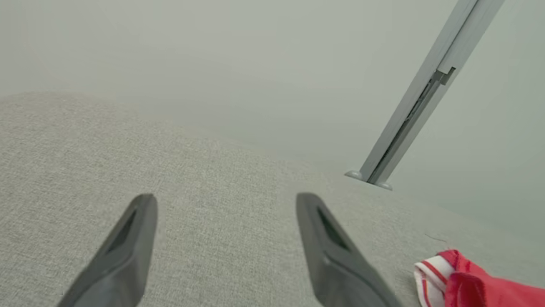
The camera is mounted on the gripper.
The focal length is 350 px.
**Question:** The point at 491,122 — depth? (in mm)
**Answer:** Around 730mm

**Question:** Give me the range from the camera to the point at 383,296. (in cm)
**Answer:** Around 7.1cm

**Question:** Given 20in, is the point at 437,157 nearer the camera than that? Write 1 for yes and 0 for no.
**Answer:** 0

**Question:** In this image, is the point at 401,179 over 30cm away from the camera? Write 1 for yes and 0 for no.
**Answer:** 1

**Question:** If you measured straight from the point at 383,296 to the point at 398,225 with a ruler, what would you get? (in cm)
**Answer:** Around 31.8cm

